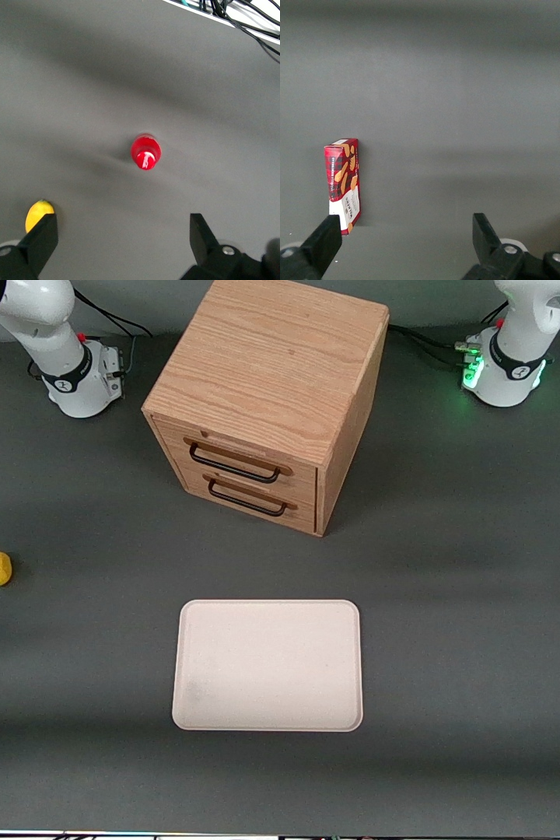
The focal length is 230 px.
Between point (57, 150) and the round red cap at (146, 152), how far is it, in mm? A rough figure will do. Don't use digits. Two hundred sixty-two millimetres.
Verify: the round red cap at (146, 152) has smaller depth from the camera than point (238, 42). Yep.
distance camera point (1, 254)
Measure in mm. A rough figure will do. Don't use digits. Ninety-three millimetres.
